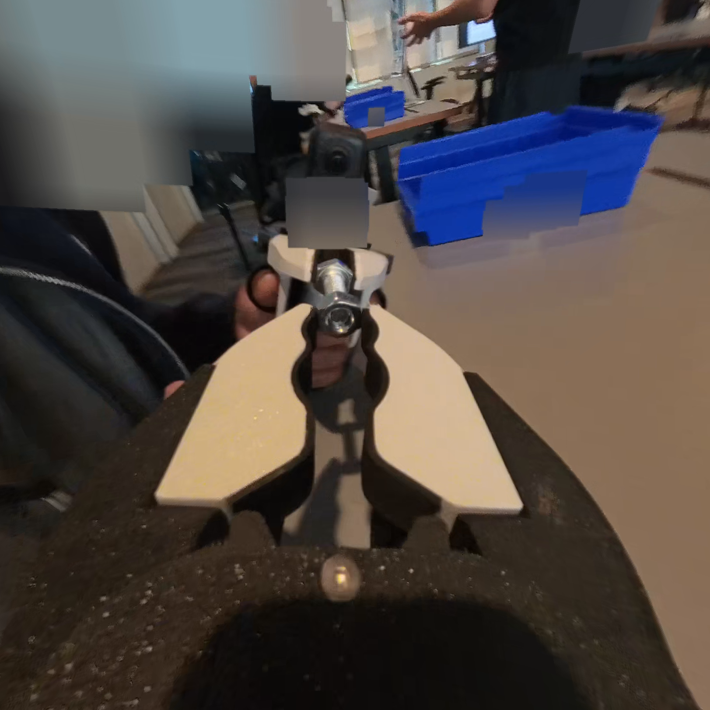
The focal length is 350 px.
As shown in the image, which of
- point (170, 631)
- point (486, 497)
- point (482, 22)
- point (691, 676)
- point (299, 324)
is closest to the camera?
point (170, 631)

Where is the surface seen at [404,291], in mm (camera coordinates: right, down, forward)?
(59, -80, 430)

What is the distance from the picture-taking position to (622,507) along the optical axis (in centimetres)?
21.2

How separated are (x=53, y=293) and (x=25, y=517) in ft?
0.37

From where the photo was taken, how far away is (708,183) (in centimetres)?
48.5

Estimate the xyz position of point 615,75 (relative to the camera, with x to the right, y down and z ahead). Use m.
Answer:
(1.795, -1.949, 2.402)

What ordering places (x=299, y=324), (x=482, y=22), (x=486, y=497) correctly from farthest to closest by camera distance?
1. (x=482, y=22)
2. (x=299, y=324)
3. (x=486, y=497)

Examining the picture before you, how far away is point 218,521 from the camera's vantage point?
0.207ft

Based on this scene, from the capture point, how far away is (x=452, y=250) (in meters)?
0.49

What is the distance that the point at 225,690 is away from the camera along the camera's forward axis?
4.2 centimetres

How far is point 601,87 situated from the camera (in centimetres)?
251.4

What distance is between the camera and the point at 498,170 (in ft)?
1.41

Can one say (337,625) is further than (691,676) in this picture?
No

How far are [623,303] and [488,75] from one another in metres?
4.53

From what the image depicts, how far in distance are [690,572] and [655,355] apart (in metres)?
0.16

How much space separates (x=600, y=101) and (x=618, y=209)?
304.3 centimetres

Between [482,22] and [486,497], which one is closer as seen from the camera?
[486,497]

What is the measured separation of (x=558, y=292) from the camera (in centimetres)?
36.9

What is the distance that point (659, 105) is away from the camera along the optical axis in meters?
3.59

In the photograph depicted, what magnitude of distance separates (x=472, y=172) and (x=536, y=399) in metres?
0.30

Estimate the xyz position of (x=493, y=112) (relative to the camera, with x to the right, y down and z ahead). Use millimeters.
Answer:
(500, -890, 1249)

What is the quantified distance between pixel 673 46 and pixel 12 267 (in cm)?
266.3

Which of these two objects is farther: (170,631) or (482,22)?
(482,22)
